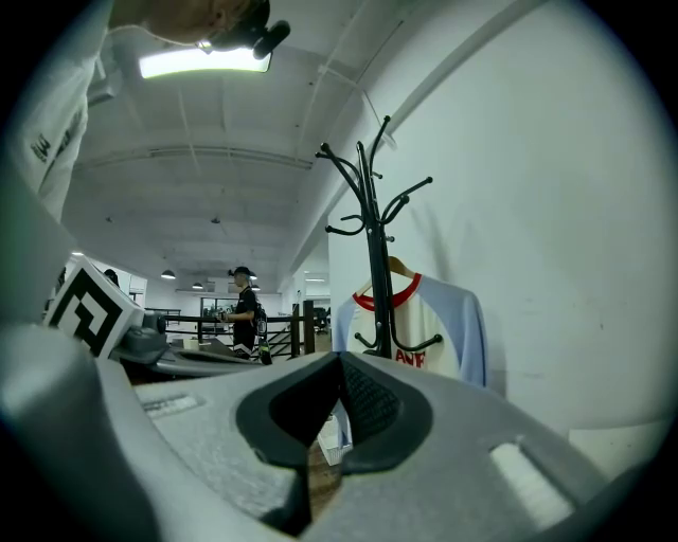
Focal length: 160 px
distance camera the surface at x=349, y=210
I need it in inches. 51.1in
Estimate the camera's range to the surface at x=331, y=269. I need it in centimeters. 157.8cm
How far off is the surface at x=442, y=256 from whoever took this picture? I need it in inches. 21.4in
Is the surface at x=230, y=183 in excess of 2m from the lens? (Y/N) Y
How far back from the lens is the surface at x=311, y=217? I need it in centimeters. 218.6cm
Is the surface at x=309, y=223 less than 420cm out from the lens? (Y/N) Y
